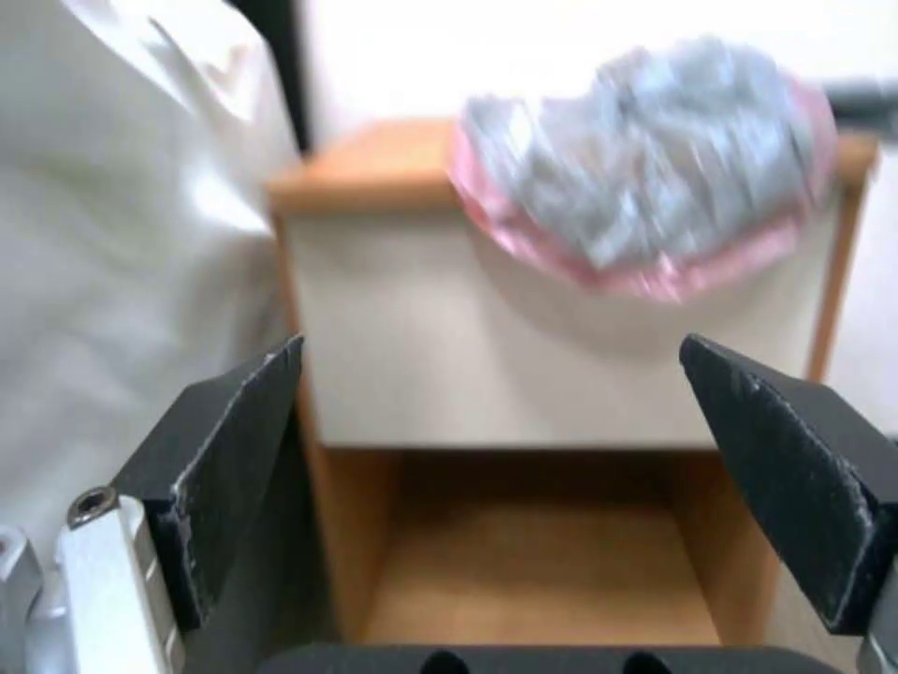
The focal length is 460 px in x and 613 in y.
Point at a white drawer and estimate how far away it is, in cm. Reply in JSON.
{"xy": [444, 344], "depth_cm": 32.2}
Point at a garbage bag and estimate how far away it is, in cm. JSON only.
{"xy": [659, 185], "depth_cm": 24.1}
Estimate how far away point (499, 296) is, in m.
0.304
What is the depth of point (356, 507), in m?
0.457
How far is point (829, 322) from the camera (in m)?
0.286
